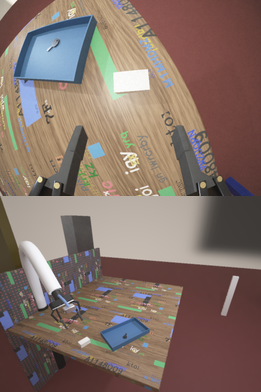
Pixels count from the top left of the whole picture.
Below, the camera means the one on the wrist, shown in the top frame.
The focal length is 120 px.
Input: Fingertips to the key: how far?
Output: approx. 0.283 m
Input: Depth reading at the tray?
Output: approx. 0.231 m
Input: left or right of the gripper, the tray?
Output: left
Input: Robot, how far forward along the tool axis is the block from your fingertips?
Output: approx. 0.099 m
